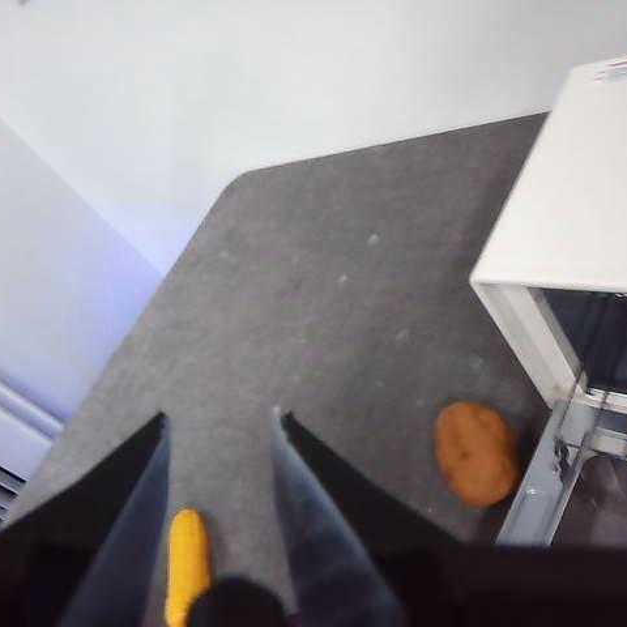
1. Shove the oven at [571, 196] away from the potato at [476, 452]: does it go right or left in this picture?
Right
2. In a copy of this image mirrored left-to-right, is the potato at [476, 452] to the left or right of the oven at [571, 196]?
Right
